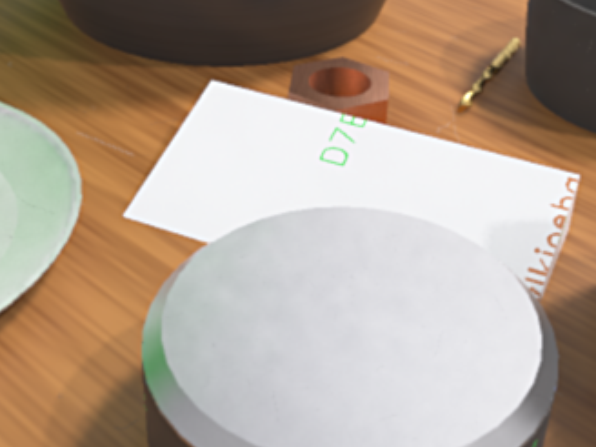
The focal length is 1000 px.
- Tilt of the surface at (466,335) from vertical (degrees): 90
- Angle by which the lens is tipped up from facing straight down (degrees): 54
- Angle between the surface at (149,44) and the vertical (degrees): 21
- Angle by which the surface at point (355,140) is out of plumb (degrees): 70
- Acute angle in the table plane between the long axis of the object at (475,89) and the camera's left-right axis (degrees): 62
